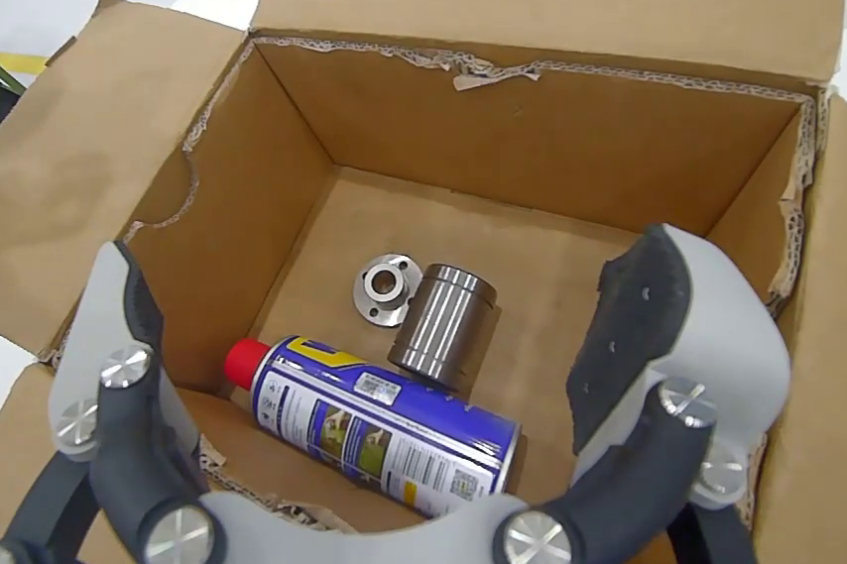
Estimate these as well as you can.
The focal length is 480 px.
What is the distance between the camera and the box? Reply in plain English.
The box sits 9.5 inches from the camera.
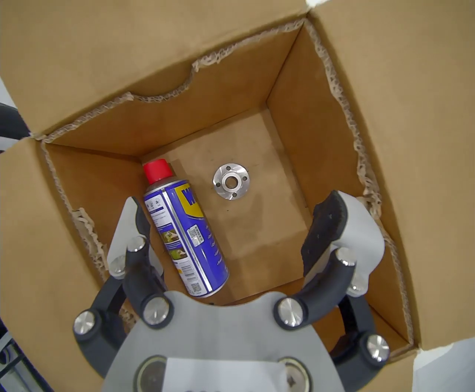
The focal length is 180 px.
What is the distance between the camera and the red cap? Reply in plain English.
The red cap sits 9.2 inches from the camera.
